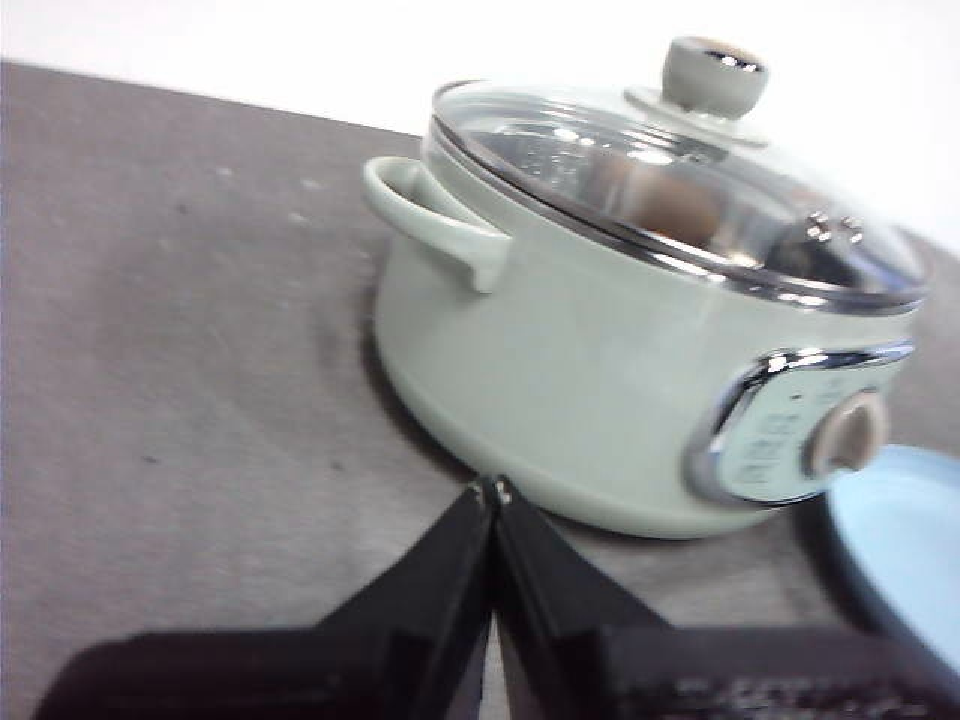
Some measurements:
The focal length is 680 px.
How much more forward travel do the fingers need to be level with the steamer at x=600, y=377? I need it in cm. A rough figure will do. Number only.
Answer:
12
To center the gripper on the steamer at x=600, y=377, go left or right?
Answer:
right
